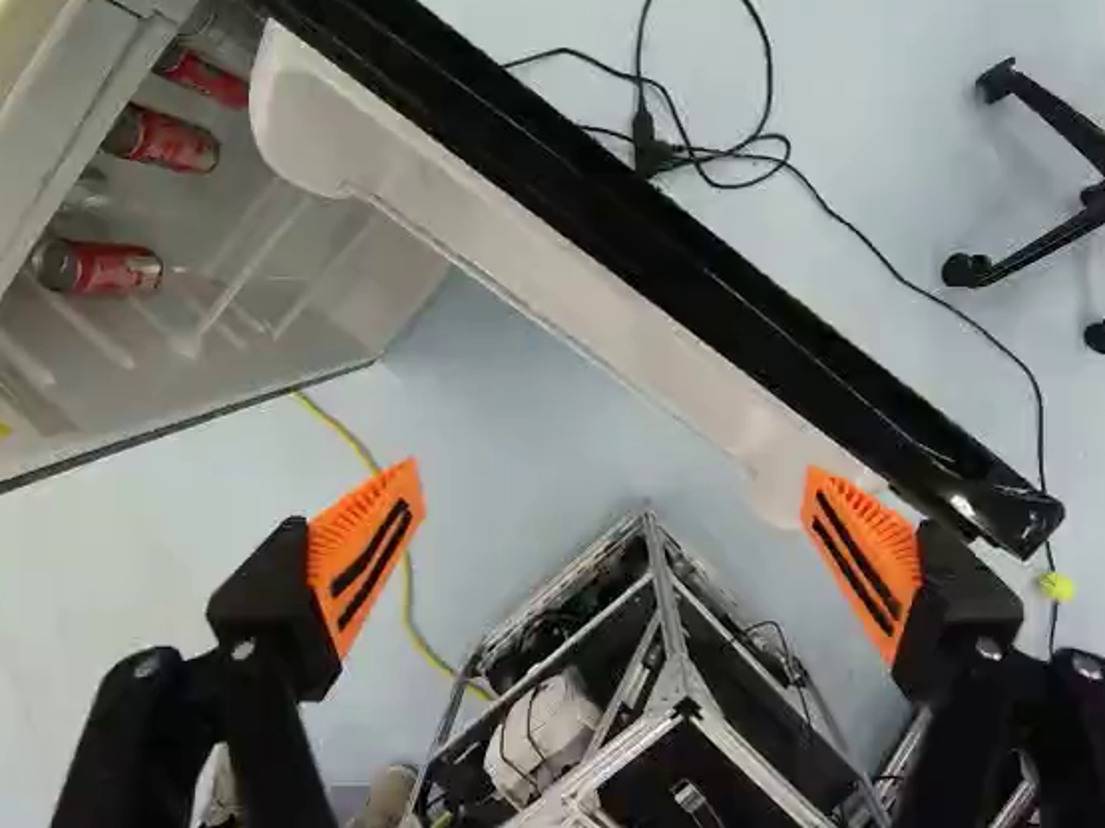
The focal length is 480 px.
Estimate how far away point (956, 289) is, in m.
1.009
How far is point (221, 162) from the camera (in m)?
0.559
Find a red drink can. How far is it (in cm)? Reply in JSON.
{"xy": [64, 265], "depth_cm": 47.6}
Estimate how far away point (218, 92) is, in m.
0.506
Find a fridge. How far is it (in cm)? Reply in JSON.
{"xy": [387, 160], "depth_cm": 31.9}
